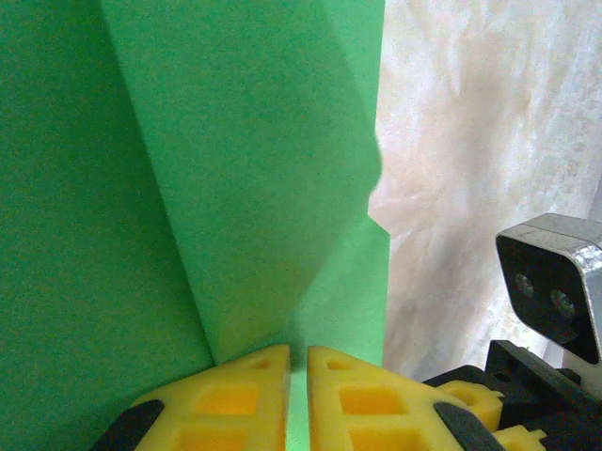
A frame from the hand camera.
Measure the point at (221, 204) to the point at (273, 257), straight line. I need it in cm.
1.9 centimeters
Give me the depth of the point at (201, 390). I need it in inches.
2.7 inches
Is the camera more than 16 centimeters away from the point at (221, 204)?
no
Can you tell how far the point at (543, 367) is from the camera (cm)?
15.0 centimeters
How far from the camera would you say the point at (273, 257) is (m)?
0.080 meters
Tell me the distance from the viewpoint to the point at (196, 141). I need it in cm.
6.0 centimeters
